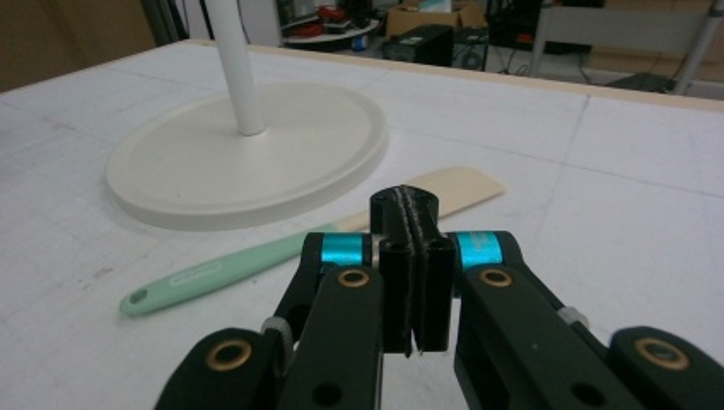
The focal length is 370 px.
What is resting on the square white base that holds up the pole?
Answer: The base is round, not square.
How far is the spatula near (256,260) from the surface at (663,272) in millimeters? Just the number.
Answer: 193
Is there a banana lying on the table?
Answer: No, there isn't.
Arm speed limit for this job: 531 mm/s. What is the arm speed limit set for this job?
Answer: The arm speed limit is 531 mm/s.
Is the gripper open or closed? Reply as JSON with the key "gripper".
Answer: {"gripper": "closed"}
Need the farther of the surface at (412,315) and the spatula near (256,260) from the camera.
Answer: spatula near (256,260)
